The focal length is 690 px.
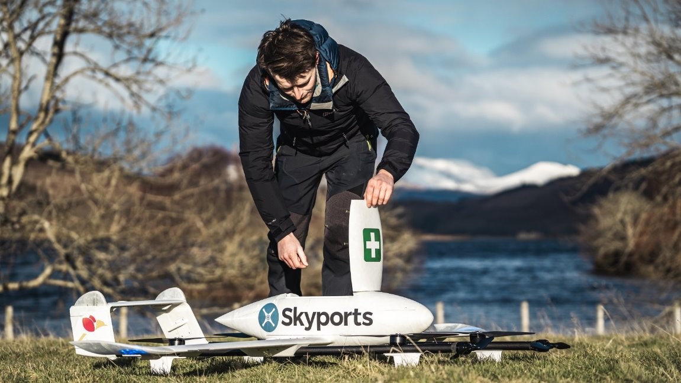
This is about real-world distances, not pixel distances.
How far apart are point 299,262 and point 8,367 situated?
223cm

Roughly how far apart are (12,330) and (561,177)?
14865 millimetres

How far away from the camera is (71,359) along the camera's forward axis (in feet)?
19.0

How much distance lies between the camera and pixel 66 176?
19828 mm

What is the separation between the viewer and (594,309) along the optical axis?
139ft

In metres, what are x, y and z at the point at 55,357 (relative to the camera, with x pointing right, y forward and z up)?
(-2.45, 5.95, -1.43)

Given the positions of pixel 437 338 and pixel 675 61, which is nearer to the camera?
pixel 437 338

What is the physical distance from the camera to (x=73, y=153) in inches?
731

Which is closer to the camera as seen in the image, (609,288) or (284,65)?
(284,65)

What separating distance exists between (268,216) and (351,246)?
703 mm

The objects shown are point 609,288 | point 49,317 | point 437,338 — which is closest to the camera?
point 437,338

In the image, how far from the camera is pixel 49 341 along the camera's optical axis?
748 cm

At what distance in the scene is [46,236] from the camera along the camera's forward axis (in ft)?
58.3

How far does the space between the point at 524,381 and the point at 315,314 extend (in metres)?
1.63

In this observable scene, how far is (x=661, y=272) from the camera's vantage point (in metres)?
17.6

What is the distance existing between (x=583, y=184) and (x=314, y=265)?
56.8ft

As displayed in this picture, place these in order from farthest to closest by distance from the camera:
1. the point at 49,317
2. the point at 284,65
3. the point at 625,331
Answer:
the point at 49,317 > the point at 625,331 > the point at 284,65

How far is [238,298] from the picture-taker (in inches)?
1307

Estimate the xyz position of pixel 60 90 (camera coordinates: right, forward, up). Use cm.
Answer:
(-761, 1875, 274)

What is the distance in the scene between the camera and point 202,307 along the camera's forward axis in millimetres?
34781

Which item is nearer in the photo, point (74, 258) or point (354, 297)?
point (354, 297)

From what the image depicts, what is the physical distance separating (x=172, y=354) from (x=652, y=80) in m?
15.2

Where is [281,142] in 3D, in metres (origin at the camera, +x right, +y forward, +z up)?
(-0.50, 5.80, 0.41)
